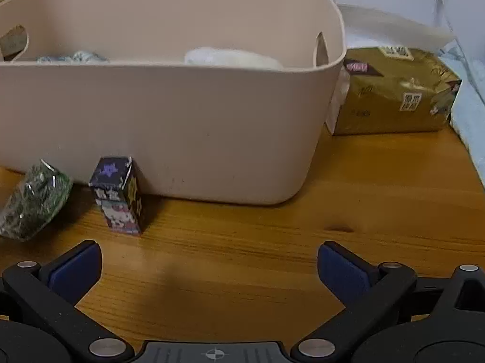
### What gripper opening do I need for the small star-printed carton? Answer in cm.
2.7 centimeters

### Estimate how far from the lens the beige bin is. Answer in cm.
19.4 centimeters

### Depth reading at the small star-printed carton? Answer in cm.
20.2 centimeters

